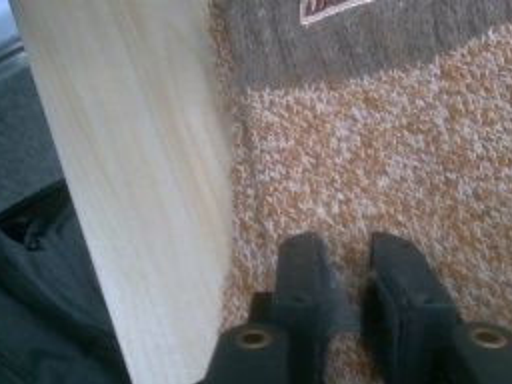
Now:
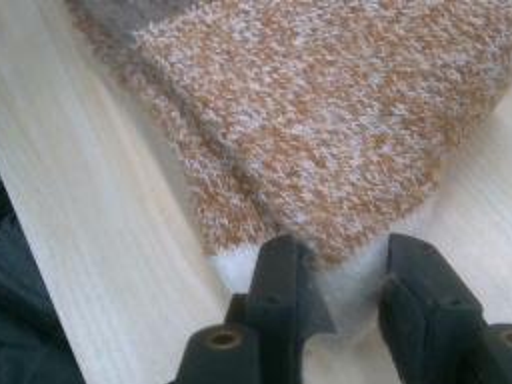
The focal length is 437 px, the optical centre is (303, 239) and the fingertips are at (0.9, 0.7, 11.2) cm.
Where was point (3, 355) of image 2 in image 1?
[45, 365]
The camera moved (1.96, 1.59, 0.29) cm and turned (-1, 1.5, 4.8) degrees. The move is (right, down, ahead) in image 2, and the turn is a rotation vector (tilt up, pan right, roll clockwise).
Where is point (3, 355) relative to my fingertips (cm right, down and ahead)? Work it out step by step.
Match in image 1: (45, 365)
Lens distortion: small
With the camera's turn undone = (45, 365) rotated by (1, -1.5, -4.8) degrees = (42, 380)
Shift in x = 42 − 3 = 39 px
Pixels from centre = 42 − 303 = -261 px
Depth = (focal length × move right − pixels from centre × move ahead) / shift = (437 × 1.96 − (-261) × 0.29) / 39 = (856.52 − (-75.69)) / 39 = 932.21 / 39 = 23.9 cm
Right of the camera ≈ -16.6 cm
Down from the camera ≈ 6.4 cm
Offset = (right, down, depth) − fingertips = (-16.6, 6.4, 23.9) − (0.9, 0.7, 11.2) = (-17.5, 5.7, 12.7) cm
Would closing now pinch that exact spot? no
